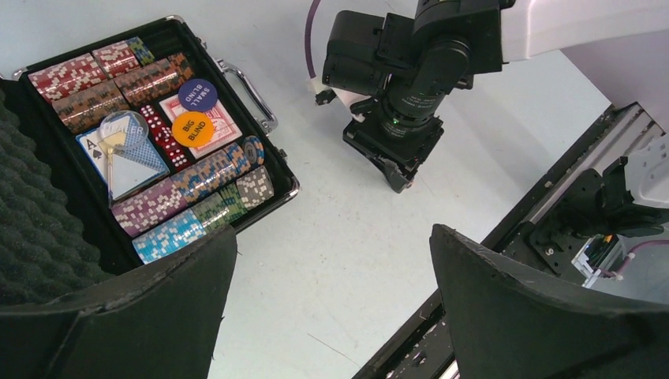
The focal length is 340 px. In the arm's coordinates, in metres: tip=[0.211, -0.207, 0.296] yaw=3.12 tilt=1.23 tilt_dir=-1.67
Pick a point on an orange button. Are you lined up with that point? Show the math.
Orange button: at (193, 125)
Going straight down, the gripper lands at: (287, 282)
Offset right in the image ≈ -0.126 m
Offset up in the image ≈ 0.182 m
Image right, in the arm's axes = (cos(yaw), sin(yaw)) = (cos(3.12), sin(3.12)) = (-1.000, 0.022)
Image up, in the arm's axes = (-sin(yaw), cos(yaw)) = (-0.022, -1.000)
Move = offset right · image right + offset up · image up = -0.126 · (-1.000, 0.022) + 0.182 · (-0.022, -1.000) = (0.122, -0.185) m
New position = tip + move = (0.211, -0.207) + (0.122, -0.185) = (0.333, -0.392) m
Length of the move = √(0.122² + (-0.185)²) = 0.222 m
Lined up (within 0.02 m)? 0.222 ≥ 0.02, so no
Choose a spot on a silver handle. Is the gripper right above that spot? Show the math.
Silver handle: at (268, 121)
Going straight down, the gripper lands at: (287, 282)
Offset right in the image ≈ -0.036 m
Offset up in the image ≈ 0.208 m
Image right, in the arm's axes = (cos(yaw), sin(yaw)) = (cos(3.12), sin(3.12)) = (-1.000, 0.022)
Image up, in the arm's axes = (-sin(yaw), cos(yaw)) = (-0.022, -1.000)
Move = offset right · image right + offset up · image up = -0.036 · (-1.000, 0.022) + 0.208 · (-0.022, -1.000) = (0.031, -0.209) m
New position = tip + move = (0.211, -0.207) + (0.031, -0.209) = (0.242, -0.416) m
Length of the move = √(0.031² + (-0.209)²) = 0.211 m
Lined up (within 0.02 m)? 0.211 ≥ 0.02, so no
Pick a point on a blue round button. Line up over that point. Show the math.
Blue round button: at (198, 95)
Going straight down, the gripper lands at: (287, 282)
Offset right in the image ≈ -0.126 m
Offset up in the image ≈ 0.227 m
Image right, in the arm's axes = (cos(yaw), sin(yaw)) = (cos(3.12), sin(3.12)) = (-1.000, 0.022)
Image up, in the arm's axes = (-sin(yaw), cos(yaw)) = (-0.022, -1.000)
Move = offset right · image right + offset up · image up = -0.126 · (-1.000, 0.022) + 0.227 · (-0.022, -1.000) = (0.121, -0.230) m
New position = tip + move = (0.211, -0.207) + (0.121, -0.230) = (0.332, -0.437) m
Length of the move = √(0.121² + (-0.230)²) = 0.260 m
Lined up to begin with (within 0.02 m)? 0.260 ≥ 0.02, so no
